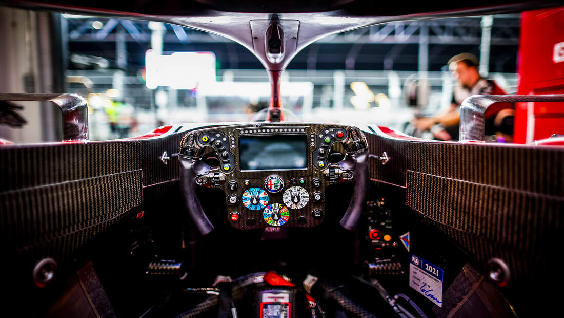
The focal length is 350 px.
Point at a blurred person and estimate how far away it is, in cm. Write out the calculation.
Pixel: (460, 94)
Edge pixels: (438, 139), (477, 58)
Size in pixels = √((477 - 438)² + (139 - 58)²) = 90 px
Actual size ≈ 72.0 cm
Depth = focal length × actual size / size in pixels = 350 × 72.0 / 90 = 280.0 cm
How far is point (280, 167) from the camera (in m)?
1.38
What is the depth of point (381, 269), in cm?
145.7
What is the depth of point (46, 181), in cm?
94.3
